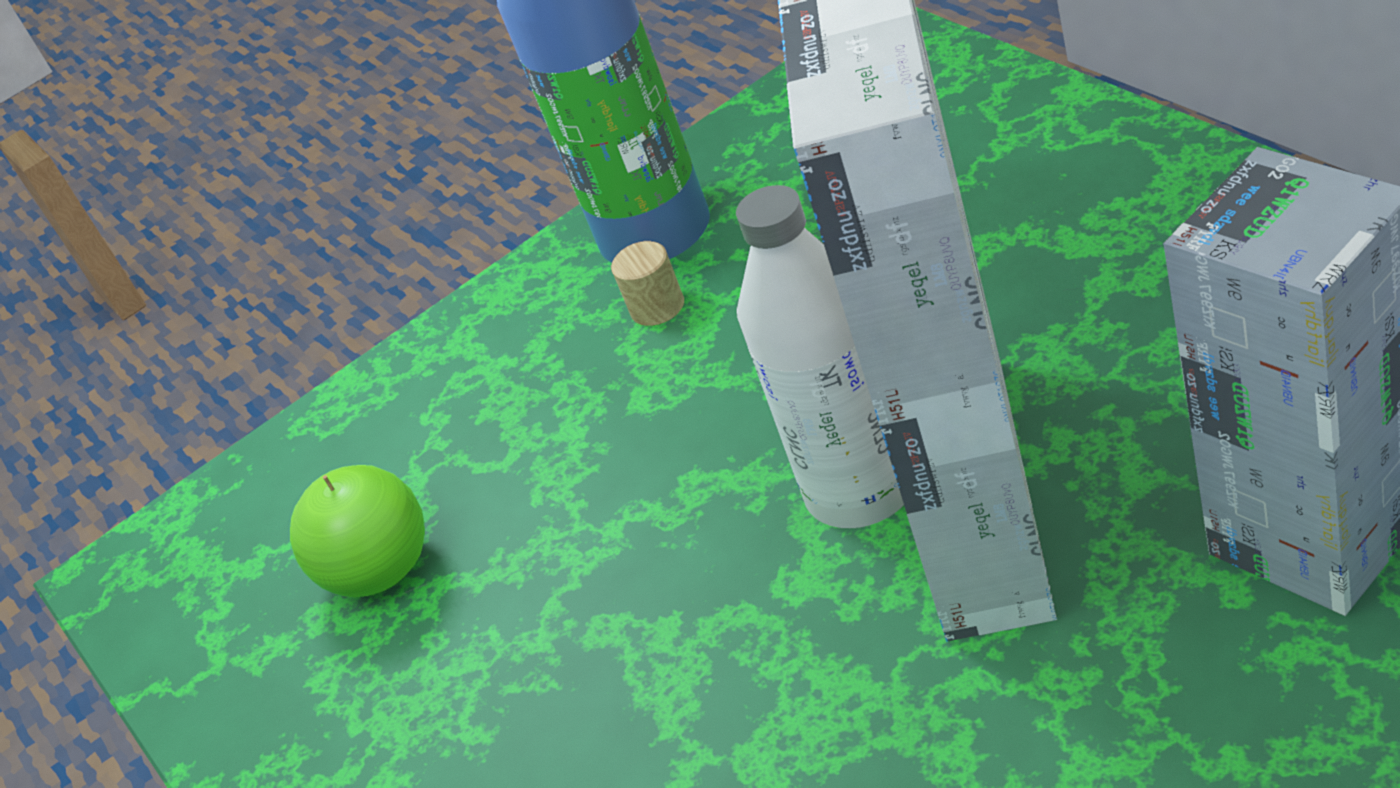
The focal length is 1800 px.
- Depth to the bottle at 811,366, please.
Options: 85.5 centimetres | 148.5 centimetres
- 85.5 centimetres
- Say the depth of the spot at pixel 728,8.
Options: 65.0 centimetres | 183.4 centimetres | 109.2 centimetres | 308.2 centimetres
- 308.2 centimetres
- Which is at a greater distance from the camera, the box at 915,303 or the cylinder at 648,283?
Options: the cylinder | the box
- the cylinder
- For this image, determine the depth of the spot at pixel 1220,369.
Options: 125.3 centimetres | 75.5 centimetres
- 75.5 centimetres
